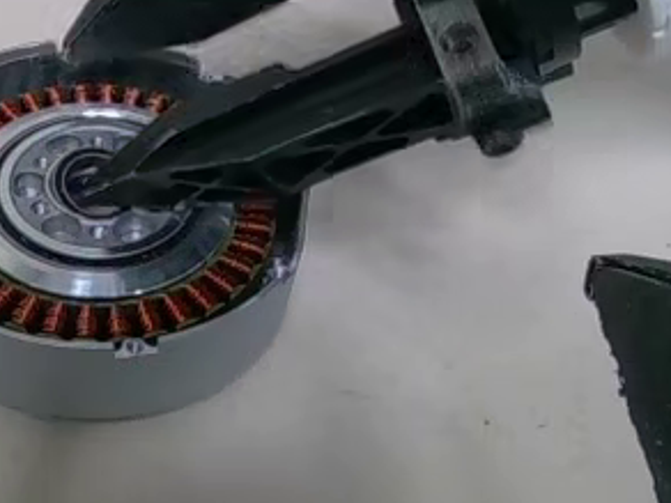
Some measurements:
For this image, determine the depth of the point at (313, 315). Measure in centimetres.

approx. 21.0 cm

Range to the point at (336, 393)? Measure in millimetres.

approx. 198 mm

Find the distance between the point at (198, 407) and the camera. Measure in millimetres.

approx. 187 mm

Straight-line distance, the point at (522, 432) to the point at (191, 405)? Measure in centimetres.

approx. 7.0 cm

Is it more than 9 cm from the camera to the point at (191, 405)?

yes

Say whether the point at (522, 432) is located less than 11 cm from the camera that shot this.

no

